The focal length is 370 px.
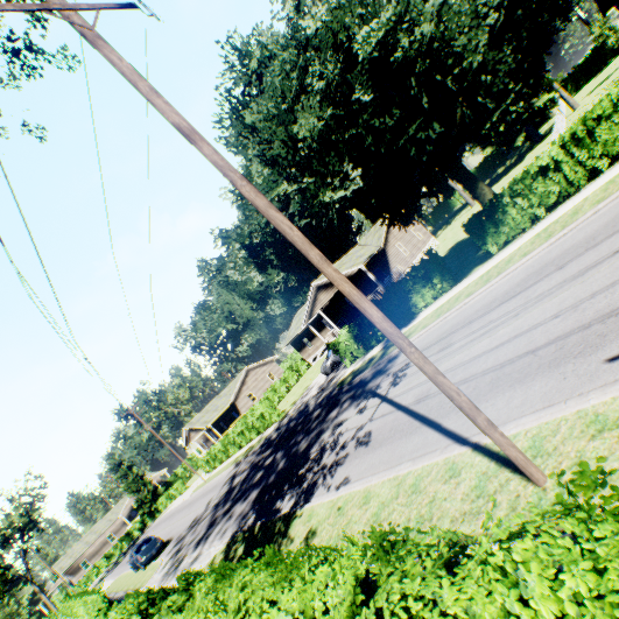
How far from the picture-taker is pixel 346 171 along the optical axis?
14.5 meters

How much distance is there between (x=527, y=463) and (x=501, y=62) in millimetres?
15258

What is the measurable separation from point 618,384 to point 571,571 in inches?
190

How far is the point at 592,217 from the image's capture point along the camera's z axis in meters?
11.2

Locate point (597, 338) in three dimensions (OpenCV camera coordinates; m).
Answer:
(5.20, 0.53, 6.44)

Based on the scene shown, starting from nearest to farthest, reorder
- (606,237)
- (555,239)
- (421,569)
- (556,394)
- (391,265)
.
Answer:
(421,569)
(556,394)
(606,237)
(555,239)
(391,265)

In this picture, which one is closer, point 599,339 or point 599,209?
point 599,339

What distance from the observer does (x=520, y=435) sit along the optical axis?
19.4ft

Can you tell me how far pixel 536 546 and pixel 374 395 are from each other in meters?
13.2

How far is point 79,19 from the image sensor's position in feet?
16.9

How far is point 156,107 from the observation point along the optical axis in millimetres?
5084

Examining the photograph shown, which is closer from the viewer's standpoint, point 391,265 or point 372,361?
point 372,361

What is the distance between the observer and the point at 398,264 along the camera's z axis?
36.6 m

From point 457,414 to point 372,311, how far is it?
495 cm

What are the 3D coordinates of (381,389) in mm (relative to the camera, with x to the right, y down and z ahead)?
(2951, 3270, 14864)

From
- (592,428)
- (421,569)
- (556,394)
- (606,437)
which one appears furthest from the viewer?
(556,394)

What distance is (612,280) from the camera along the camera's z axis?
7.50 metres

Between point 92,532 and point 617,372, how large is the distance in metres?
89.6

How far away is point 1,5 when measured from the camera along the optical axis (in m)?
4.64

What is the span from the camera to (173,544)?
1037 inches

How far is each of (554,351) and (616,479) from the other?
3.65 metres

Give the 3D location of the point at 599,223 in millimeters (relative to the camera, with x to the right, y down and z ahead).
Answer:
(8386, -2477, 10386)
